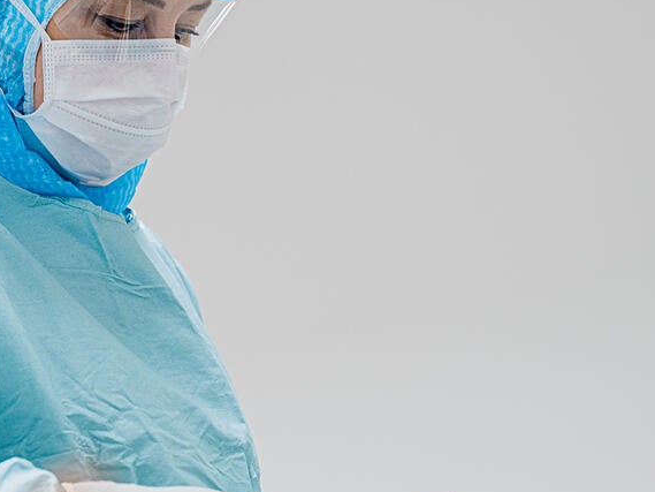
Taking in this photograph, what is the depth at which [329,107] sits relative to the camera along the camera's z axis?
3093 millimetres

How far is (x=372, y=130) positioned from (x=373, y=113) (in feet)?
0.14

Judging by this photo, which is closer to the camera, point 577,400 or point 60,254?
point 60,254

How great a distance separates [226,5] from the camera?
4.59ft

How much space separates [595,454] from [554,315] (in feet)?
0.98

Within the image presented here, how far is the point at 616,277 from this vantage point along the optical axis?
8.80 ft

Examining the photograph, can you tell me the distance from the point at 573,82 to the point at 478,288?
480mm

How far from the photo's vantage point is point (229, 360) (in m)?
3.10

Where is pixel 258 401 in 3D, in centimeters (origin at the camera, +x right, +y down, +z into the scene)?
(-16, 36, 304)

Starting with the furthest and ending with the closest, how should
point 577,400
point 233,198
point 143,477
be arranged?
point 233,198 > point 577,400 > point 143,477

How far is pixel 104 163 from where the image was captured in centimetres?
127

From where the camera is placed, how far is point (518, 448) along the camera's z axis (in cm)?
270

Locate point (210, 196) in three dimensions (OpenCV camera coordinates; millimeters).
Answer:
(-290, -122, 3218)

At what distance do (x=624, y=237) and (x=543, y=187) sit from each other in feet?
0.68

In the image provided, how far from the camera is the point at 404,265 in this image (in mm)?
2925

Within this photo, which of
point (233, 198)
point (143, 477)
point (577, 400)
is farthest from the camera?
point (233, 198)

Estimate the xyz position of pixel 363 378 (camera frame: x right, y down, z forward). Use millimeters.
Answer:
(78, 294, 2918)

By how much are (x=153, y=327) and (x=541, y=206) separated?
5.47 feet

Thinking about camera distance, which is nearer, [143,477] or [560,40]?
[143,477]

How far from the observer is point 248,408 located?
3044 mm

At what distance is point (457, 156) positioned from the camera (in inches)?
114

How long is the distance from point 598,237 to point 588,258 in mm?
46

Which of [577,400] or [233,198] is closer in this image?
[577,400]
